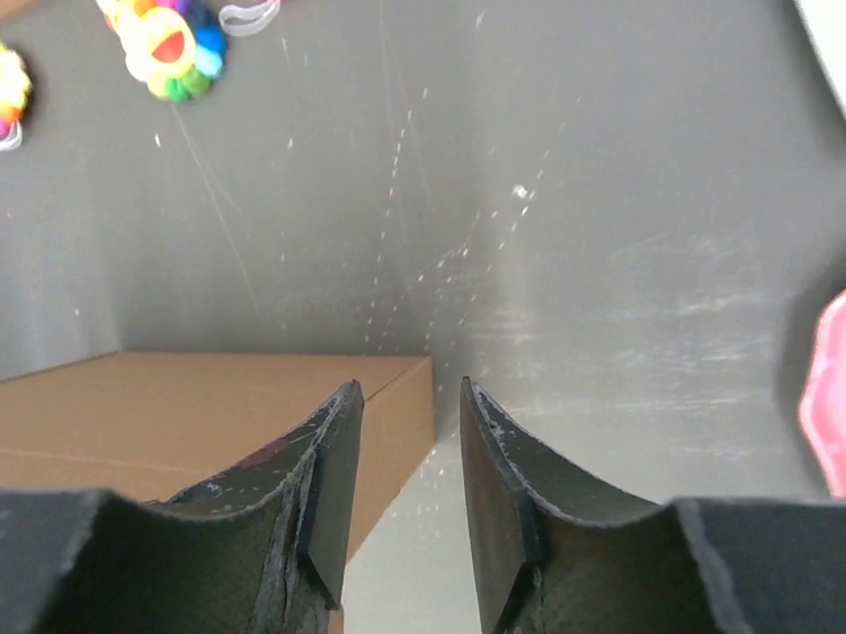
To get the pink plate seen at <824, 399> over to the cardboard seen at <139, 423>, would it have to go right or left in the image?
Left.
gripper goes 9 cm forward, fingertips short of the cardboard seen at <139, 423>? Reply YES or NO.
NO.
